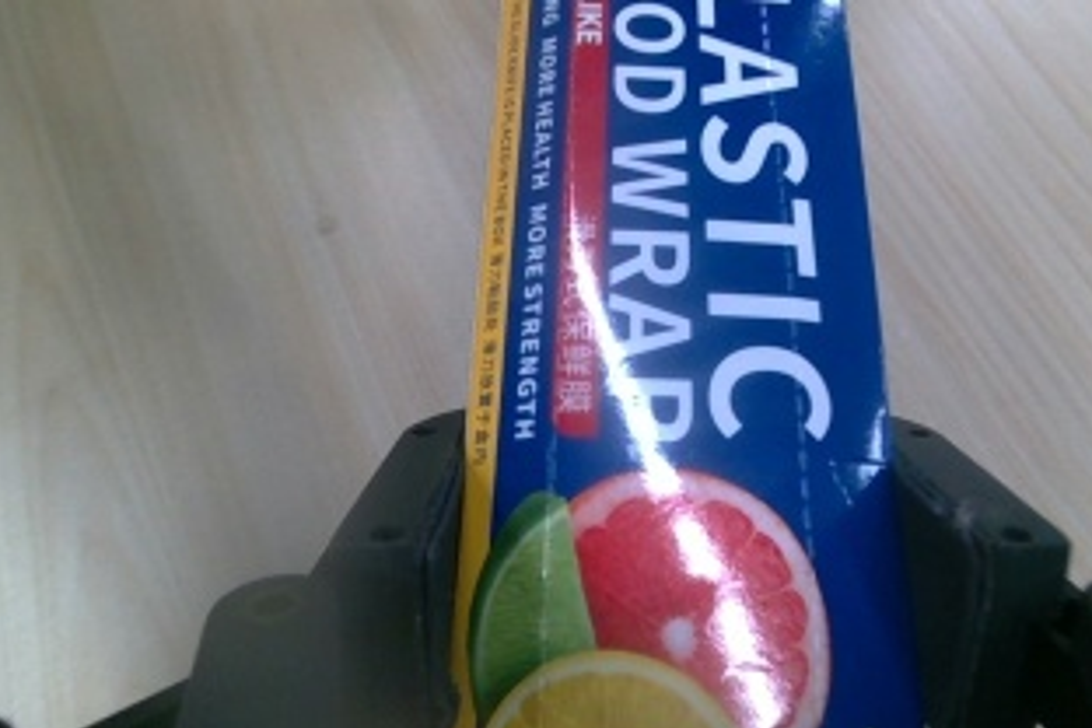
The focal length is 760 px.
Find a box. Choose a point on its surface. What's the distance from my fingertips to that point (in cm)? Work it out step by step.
Where the fingertips would meet: at (653, 463), depth ≈ 11.2 cm
Box: at (684, 652), depth ≈ 6.7 cm
Ahead = object depth − fingertip depth = 6.7 − 11.2 = -4.5 cm
Right of the fingertips ≈ -0.1 cm
Down from the fingertips ≈ 1.4 cm
Straight-line distance = √(ahead² + right² + down²) = √((-4.5)² + (-0.1)² + 1.4²) = 4.7 cm
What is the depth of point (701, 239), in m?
0.082
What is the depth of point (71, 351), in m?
0.201
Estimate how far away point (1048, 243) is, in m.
0.211
